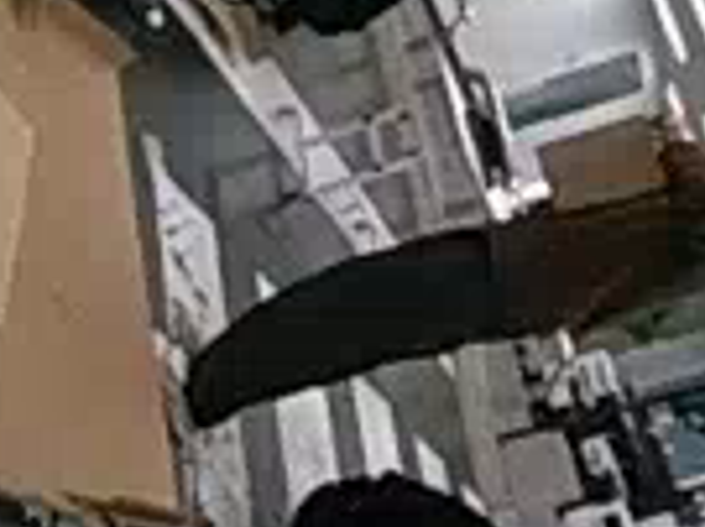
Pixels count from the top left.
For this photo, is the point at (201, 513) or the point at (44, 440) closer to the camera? point at (44, 440)
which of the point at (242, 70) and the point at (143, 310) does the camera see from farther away point at (242, 70)
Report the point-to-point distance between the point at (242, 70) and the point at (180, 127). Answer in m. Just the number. 0.95
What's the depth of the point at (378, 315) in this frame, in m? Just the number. 2.71
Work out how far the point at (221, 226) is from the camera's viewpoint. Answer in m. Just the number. 3.73
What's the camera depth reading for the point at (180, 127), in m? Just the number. 3.65
